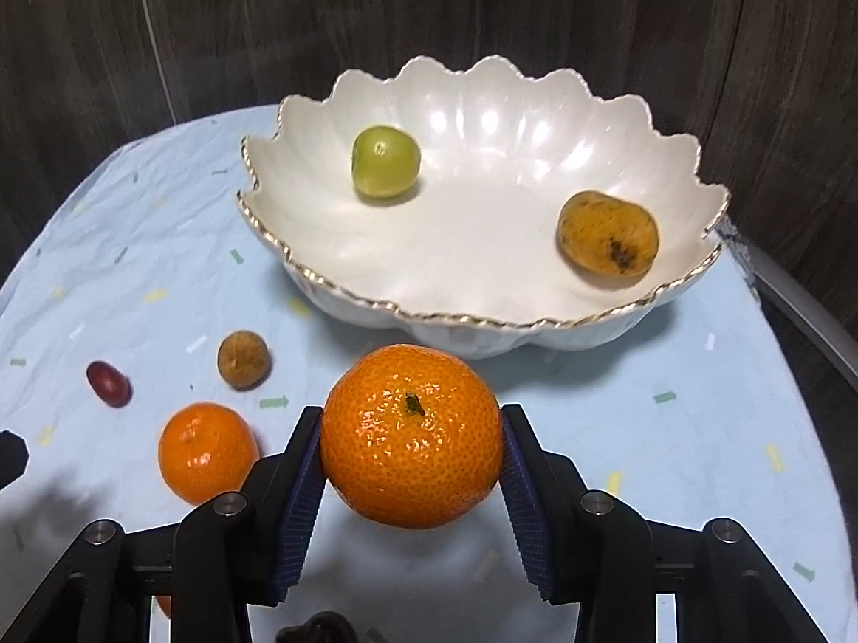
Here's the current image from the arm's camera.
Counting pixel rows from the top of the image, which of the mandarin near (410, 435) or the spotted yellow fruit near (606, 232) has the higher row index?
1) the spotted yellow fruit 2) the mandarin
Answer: 2
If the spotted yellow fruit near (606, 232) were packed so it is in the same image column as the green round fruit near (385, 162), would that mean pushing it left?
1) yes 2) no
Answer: 1
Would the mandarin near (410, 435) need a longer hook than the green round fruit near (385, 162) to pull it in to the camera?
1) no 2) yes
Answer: 1
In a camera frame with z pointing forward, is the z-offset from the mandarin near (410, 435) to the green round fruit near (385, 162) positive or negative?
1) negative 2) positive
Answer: 2
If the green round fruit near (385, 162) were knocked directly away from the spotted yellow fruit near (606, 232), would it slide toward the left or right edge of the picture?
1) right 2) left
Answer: 2
